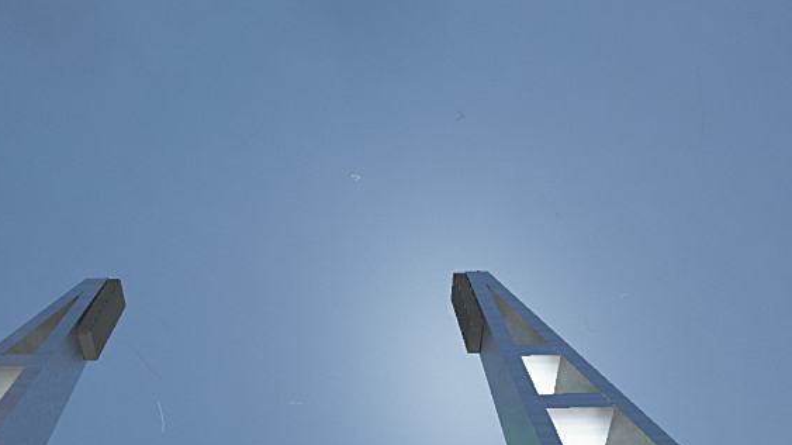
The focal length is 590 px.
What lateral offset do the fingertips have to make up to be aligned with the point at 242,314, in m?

0.018 meters to the left, roughly.

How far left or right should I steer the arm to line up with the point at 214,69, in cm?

2.0 centimeters to the left or so.

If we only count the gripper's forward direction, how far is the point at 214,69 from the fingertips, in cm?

About 4.8 centimeters along the axis.

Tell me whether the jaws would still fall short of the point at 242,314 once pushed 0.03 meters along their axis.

Yes

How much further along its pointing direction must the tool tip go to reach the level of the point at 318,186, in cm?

About 4.8 centimeters along the axis.

